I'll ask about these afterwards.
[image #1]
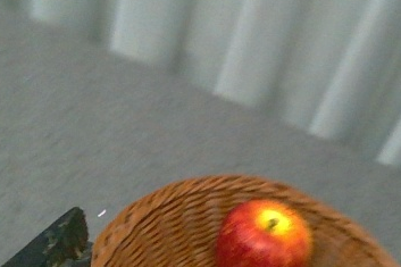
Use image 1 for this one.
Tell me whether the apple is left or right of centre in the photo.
right

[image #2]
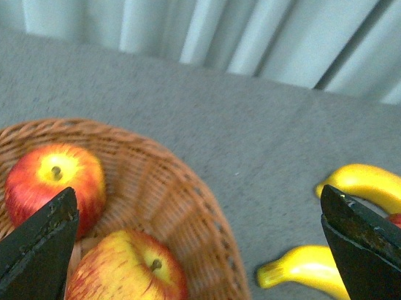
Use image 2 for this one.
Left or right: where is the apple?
left

